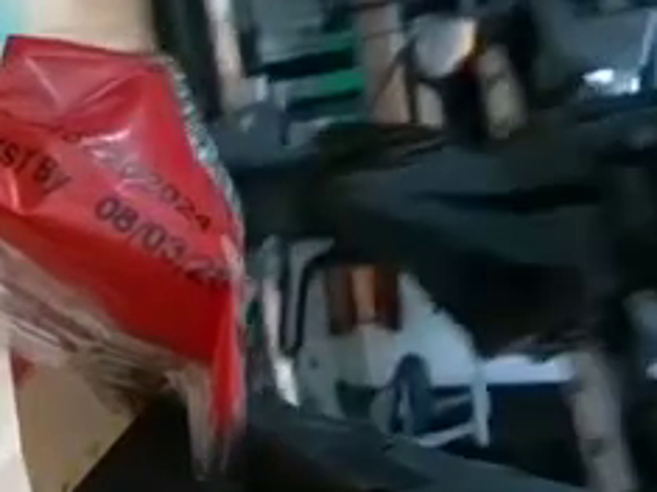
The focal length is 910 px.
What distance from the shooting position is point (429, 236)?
0.325 m

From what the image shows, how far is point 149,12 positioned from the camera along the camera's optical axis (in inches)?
22.24

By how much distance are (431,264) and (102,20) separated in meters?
0.277

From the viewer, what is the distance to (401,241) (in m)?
0.326

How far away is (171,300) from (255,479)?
22mm

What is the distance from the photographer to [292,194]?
55.4 centimetres

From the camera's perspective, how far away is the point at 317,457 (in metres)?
0.075

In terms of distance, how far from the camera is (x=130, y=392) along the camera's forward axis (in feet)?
0.321

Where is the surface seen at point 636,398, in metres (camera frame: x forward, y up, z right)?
(0.339, -0.053, 0.102)

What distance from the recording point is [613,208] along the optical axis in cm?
31.5

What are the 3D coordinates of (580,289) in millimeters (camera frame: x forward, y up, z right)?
(317, -14, 78)

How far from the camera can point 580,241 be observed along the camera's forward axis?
1.038ft

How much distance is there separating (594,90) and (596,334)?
0.101 metres

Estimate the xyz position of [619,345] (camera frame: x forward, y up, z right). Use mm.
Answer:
(337, -34, 95)

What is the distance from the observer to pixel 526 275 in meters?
0.321
